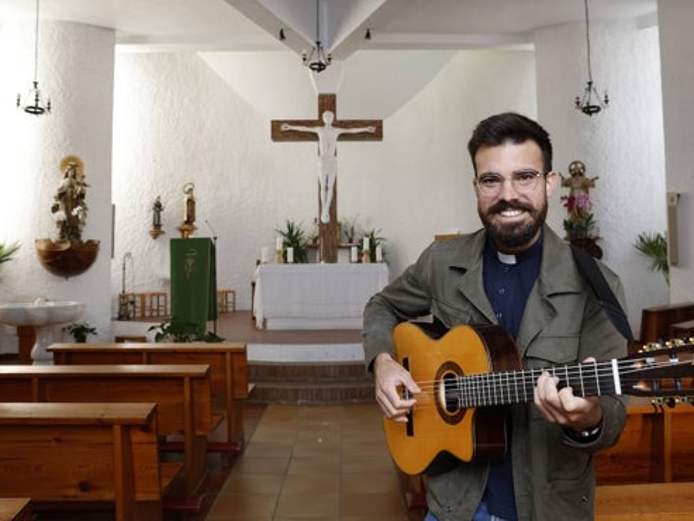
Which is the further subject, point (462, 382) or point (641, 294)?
point (641, 294)

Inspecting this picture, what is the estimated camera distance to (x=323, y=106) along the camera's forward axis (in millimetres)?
8208

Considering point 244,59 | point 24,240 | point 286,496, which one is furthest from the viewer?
point 244,59

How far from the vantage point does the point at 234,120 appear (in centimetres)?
1077

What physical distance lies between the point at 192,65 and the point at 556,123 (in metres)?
6.56

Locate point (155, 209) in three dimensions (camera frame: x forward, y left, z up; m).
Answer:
(10.00, 3.35, 0.90)

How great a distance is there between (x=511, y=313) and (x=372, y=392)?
4380 mm

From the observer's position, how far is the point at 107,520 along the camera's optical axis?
2896 millimetres

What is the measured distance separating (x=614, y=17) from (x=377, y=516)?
7707 mm

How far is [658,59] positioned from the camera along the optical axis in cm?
797

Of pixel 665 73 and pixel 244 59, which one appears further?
pixel 244 59

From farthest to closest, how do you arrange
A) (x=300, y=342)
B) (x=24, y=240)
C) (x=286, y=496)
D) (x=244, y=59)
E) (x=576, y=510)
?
(x=244, y=59) → (x=24, y=240) → (x=300, y=342) → (x=286, y=496) → (x=576, y=510)

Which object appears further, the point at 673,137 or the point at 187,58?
the point at 187,58

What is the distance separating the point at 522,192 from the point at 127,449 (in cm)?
170

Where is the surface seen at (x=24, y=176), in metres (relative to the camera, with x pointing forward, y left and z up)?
(7.47, 4.21, 1.09)

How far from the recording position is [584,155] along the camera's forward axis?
25.6ft

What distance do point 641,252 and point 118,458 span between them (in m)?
7.63

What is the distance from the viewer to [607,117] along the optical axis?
7.80 metres

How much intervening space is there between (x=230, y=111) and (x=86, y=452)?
30.9 feet

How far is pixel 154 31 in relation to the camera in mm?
8326

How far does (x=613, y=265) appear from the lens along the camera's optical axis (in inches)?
308

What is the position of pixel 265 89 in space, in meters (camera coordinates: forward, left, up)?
(10.58, 1.51, 3.18)

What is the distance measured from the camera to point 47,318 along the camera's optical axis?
6592 millimetres
